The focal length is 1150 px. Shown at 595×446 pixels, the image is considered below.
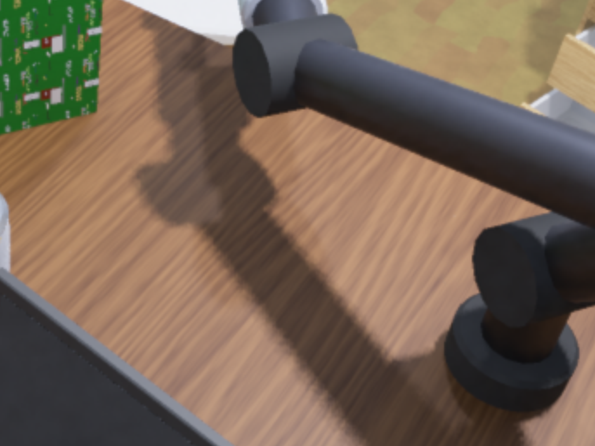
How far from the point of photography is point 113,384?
0.564 metres

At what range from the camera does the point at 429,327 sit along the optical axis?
2.964 feet

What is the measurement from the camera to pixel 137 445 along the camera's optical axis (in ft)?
1.875

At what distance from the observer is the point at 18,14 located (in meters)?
0.896

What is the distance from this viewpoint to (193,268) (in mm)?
905

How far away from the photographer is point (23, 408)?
617 mm

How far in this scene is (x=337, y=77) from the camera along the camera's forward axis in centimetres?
83.0

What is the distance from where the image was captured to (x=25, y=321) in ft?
1.926

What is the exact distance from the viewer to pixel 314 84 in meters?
0.845

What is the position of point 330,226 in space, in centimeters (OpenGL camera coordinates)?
(2.6, -0.3, -96.2)
